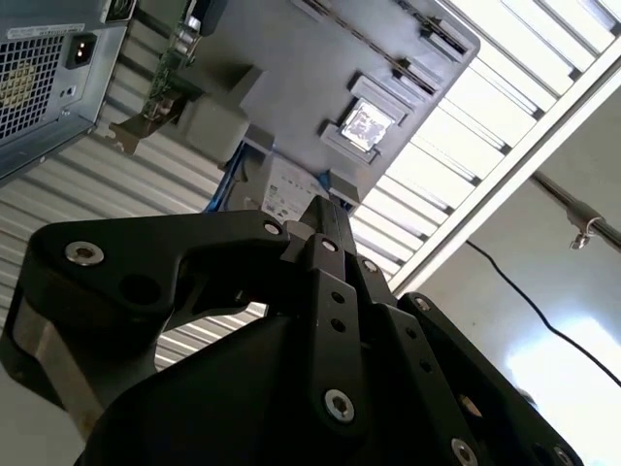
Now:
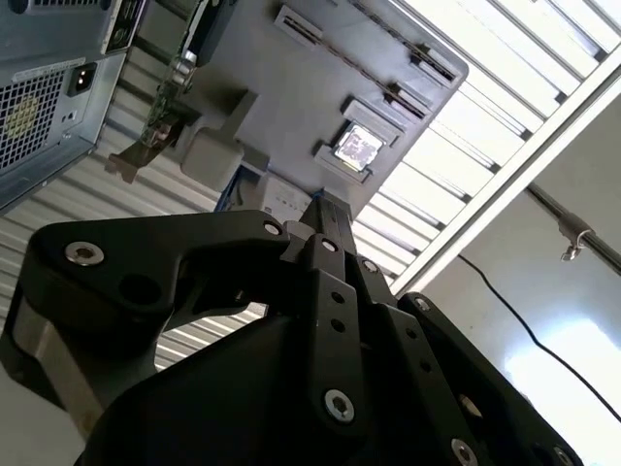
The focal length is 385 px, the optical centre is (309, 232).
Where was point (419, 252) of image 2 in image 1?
[427, 238]
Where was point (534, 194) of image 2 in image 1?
[540, 182]
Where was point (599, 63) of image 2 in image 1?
[615, 37]
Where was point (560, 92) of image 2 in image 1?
[574, 68]
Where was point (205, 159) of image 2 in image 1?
[210, 125]
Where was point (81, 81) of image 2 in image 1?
[80, 53]
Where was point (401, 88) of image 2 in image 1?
[410, 63]
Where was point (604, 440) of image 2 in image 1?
[606, 438]
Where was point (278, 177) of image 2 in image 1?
[284, 157]
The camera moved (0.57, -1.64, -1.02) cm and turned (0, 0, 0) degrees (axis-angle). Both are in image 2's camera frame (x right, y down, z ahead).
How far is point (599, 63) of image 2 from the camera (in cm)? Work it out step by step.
In image 1: (615, 37)
Lens distortion: small
Without the rotation = (615, 37) rotated by (0, 0, 0) degrees = (615, 37)
Disparity in y = 37 - 63 = -26 px
Pixels from centre = 37 - 232 = -195 px
Depth = (focal length * move down - pixels from centre * move ahead) / disparity = (385 * (-1.64) - (-195) * (-1.02)) / (-26) = (-631.4 - 198.9) / (-26) = -830.3 / (-26) = 31.9 cm
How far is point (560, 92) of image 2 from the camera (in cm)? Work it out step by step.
In image 1: (574, 68)
Lens distortion: small
Without the rotation = (574, 68) rotated by (0, 0, 0) degrees = (574, 68)
Disparity in y = 68 - 92 = -24 px
Pixels from centre = 68 - 232 = -164 px
Depth = (focal length * move down - pixels from centre * move ahead) / disparity = (385 * (-1.64) - (-164) * (-1.02)) / (-24) = (-631.4 - 167.28) / (-24) = -798.68 / (-24) = 33.3 cm
